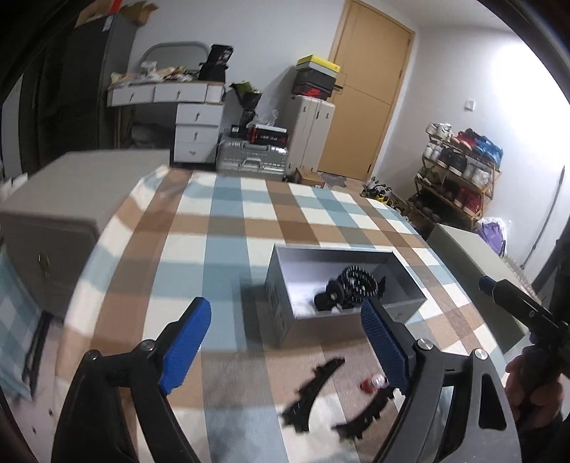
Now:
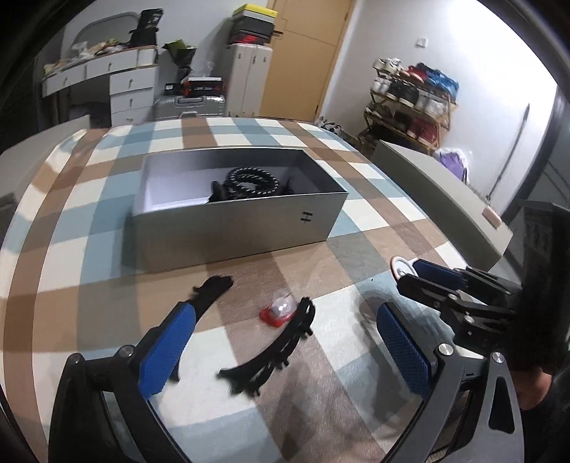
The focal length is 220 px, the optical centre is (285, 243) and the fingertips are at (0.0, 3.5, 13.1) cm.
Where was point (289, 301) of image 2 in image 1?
[381, 376]
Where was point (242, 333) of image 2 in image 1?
[349, 398]
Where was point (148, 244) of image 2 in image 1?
[292, 334]
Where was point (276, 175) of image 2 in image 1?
[373, 274]
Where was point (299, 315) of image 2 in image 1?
[387, 386]
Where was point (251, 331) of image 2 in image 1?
[355, 397]
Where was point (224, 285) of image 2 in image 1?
[337, 364]
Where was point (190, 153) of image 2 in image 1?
[309, 248]
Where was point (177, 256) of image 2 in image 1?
[306, 340]
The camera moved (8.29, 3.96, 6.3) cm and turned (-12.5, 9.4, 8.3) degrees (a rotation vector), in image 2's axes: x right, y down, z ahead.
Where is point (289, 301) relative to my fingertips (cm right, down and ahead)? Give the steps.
Match in image 1: (381, 376)
Lens distortion: too large to triangulate
Depth ≈ 16.2 cm
Right of the camera ≈ 0.2 cm
Down from the camera ≈ 4.4 cm
Offset = (right, down, depth) − fingertips = (0.2, 4.4, 16.2) − (0.0, 3.5, 13.1) = (0.2, 0.9, 3.1) cm
If I closed now, would that point be between the fingertips? no
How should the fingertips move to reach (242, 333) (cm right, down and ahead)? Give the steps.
Match in image 1: (349, 398)
Lens distortion: too large to triangulate
Depth ≈ 14.9 cm
Right of the camera ≈ -3.1 cm
Down from the camera ≈ 6.6 cm
Offset = (right, down, depth) − fingertips = (-3.1, 6.6, 14.9) − (0.0, 3.5, 13.1) = (-3.1, 3.1, 1.8) cm
If I closed now, would that point be between the fingertips? no
